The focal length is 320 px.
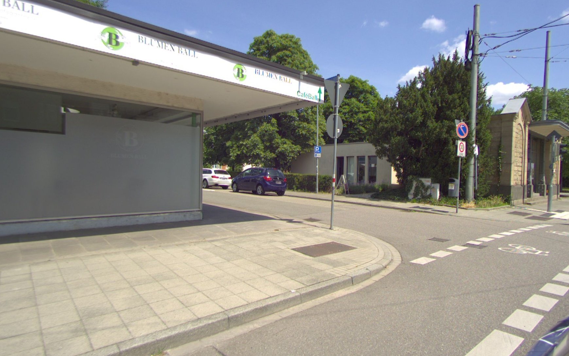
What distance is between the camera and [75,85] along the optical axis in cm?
661

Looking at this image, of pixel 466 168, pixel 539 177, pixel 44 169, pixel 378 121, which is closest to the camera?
pixel 44 169

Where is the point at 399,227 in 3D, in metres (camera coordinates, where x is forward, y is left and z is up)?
(8.56, -3.06, -1.26)

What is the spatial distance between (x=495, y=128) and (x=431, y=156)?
3492 millimetres

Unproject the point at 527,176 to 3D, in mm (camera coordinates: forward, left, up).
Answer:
(17346, -13124, 94)

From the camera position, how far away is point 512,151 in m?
15.8

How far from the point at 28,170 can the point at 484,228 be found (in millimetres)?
10477

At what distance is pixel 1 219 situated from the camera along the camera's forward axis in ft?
19.5

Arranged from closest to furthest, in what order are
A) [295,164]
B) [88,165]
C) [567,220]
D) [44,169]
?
[44,169], [88,165], [567,220], [295,164]

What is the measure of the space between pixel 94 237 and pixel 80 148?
1.91m

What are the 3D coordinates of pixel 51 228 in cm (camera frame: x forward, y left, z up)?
(641, 456, -95)

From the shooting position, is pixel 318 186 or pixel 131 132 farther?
pixel 318 186

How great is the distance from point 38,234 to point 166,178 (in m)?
2.67

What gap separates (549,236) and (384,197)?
9033mm

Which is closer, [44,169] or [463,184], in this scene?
[44,169]

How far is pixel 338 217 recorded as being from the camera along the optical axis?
1001 cm

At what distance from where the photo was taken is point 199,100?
27.4 feet

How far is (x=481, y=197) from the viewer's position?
51.9 ft

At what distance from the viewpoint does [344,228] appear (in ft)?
26.6

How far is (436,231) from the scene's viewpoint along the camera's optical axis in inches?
314

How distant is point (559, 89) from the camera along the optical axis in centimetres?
2772

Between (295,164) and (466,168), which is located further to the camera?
(295,164)

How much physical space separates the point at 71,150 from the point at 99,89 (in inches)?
53.2
